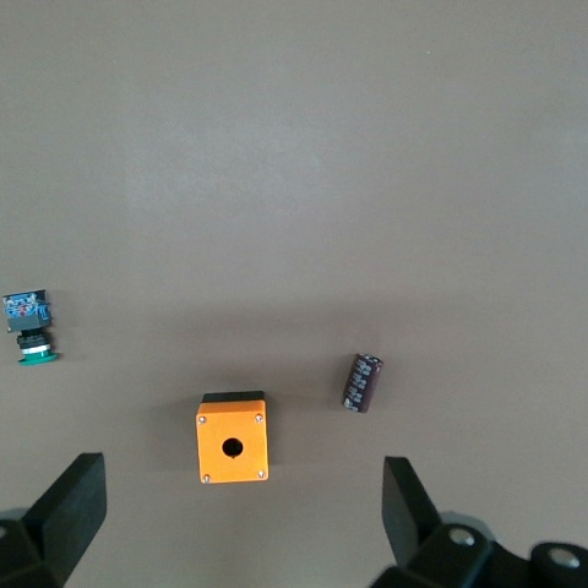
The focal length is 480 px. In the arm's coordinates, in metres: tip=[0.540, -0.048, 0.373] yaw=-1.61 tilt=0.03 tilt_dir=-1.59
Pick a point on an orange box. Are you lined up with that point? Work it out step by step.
Orange box: pixel (232, 417)
Going straight down, the gripper lands at: (256, 310)
Offset right in the image ≈ -0.027 m
Offset up in the image ≈ -0.103 m
Image right, in the arm's axes = (cos(yaw), sin(yaw)) = (cos(-1.61), sin(-1.61)) = (-0.039, -0.999)
Image up, in the arm's axes = (-sin(yaw), cos(yaw)) = (0.999, -0.039)
Move = offset right × image right + offset up × image up = -0.027 × (-0.039, -0.999) + (-0.103) × (0.999, -0.039) = (-0.102, 0.031) m
Target = tip + move = (0.540, -0.048) + (-0.102, 0.031) = (0.438, -0.017) m
Distance to move = √((-0.102)² + 0.031²) = 0.107 m
Lined up (within 0.02 m)? 0.107 ≥ 0.02, so no
